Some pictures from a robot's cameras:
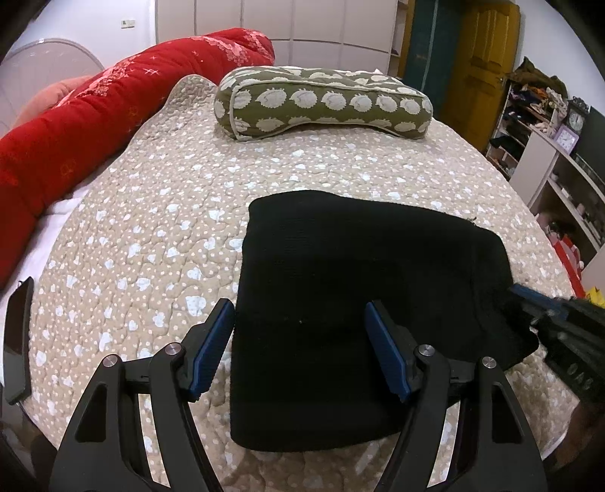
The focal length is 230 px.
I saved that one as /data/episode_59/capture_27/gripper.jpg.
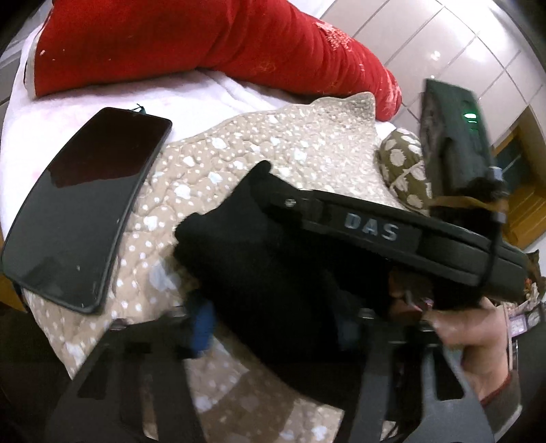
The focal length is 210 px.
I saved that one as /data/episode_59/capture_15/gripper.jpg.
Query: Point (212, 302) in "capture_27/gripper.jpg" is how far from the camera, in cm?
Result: That's 16.1 cm.
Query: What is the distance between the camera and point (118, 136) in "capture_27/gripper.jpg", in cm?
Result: Somewhere near 30.7 cm.
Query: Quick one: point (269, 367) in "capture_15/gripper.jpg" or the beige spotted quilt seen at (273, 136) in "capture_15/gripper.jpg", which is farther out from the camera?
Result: The farther one is the beige spotted quilt seen at (273, 136) in "capture_15/gripper.jpg".
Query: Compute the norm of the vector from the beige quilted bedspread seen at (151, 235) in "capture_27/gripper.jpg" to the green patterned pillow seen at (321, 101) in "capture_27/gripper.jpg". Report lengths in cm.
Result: Looks like 31.0 cm.
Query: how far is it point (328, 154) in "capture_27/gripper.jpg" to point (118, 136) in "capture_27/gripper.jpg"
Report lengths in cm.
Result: Best guess: 39.6 cm.
